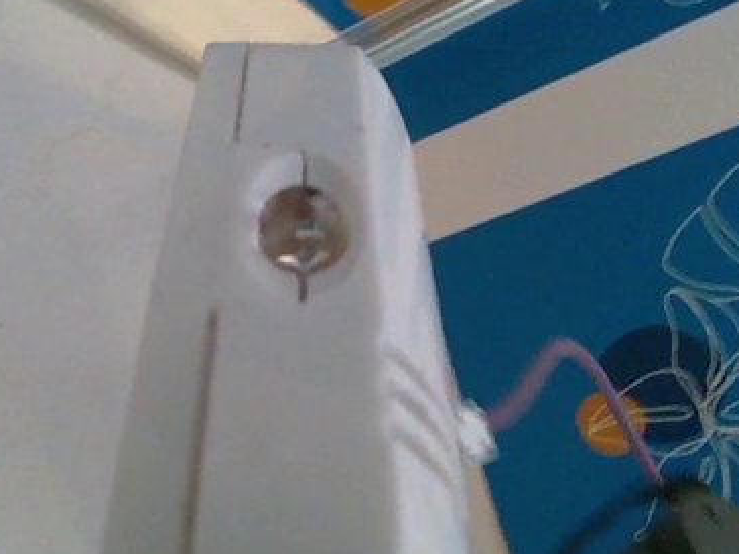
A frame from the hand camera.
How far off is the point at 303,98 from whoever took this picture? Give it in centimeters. ~6.4 centimetres
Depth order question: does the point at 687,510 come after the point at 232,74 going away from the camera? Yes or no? Yes
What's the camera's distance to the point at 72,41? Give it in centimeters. ~62.9 centimetres
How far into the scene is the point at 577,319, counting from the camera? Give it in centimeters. ~80.3 centimetres
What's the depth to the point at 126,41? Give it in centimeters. ~71.2 centimetres
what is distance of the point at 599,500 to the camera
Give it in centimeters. ~77.5 centimetres
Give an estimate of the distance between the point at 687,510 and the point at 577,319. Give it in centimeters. ~53.9 centimetres
